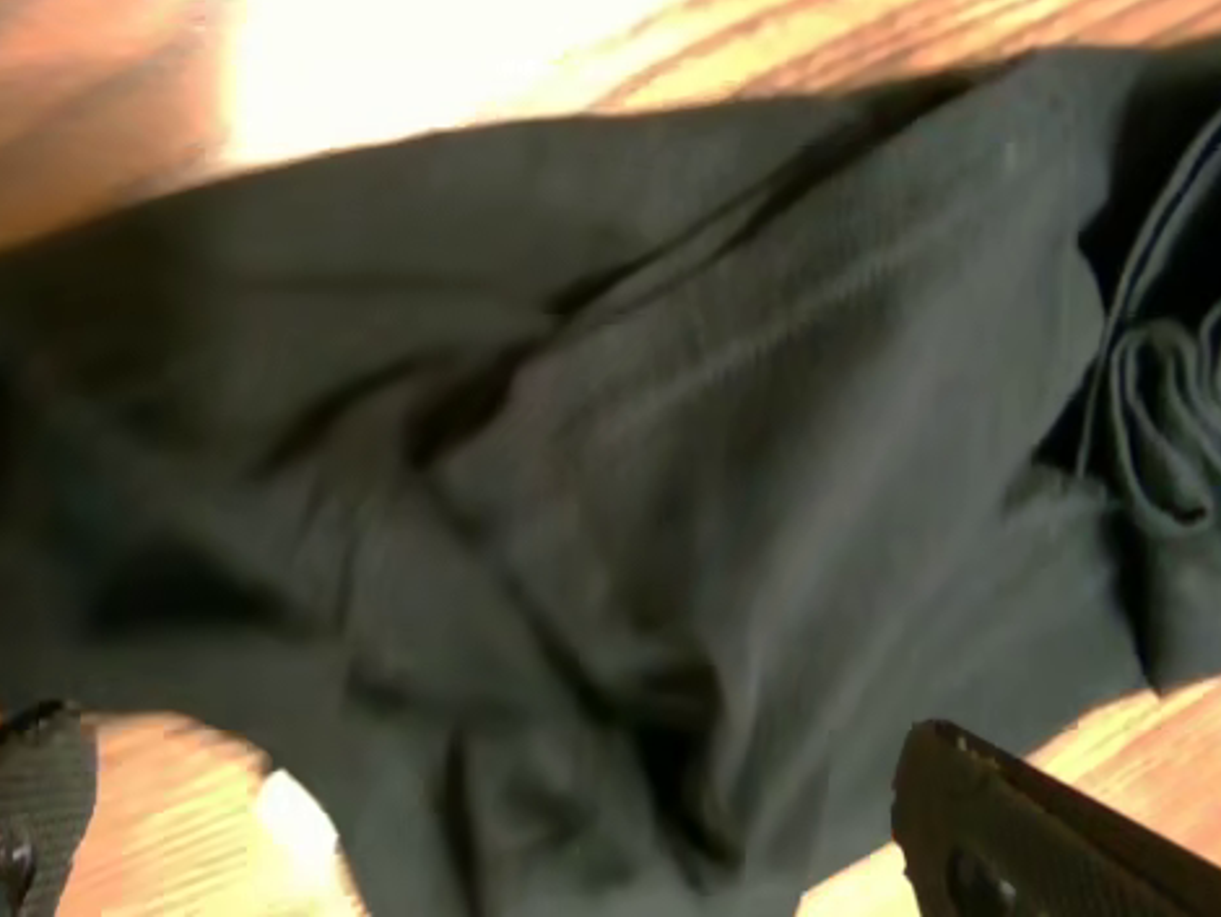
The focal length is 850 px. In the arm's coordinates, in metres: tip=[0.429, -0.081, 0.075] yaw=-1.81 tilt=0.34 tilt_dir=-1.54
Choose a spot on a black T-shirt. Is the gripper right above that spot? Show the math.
Black T-shirt: pixel (575, 461)
Spot straight below the gripper: (363, 485)
Gap right in the picture ≈ 0.044 m
Gap up in the picture ≈ 0.000 m
Picture right, in the arm's axes = (cos(yaw), sin(yaw)) = (cos(-1.81), sin(-1.81)) = (-0.237, -0.972)
Picture up, in the arm's axes = (-sin(yaw), cos(yaw)) = (0.972, -0.237)
Move = gap right · picture right + gap up · picture up = 0.044 · (-0.237, -0.972) + 0.000 · (0.972, -0.237) = (-0.010, -0.043) m
Goal = tip + move = (0.429, -0.081) + (-0.010, -0.043) = (0.419, -0.124) m
Distance to move = √((-0.010)² + (-0.043)²) = 0.044 m
Lined up (within 0.02 m)? 0.044 ≥ 0.02, so no
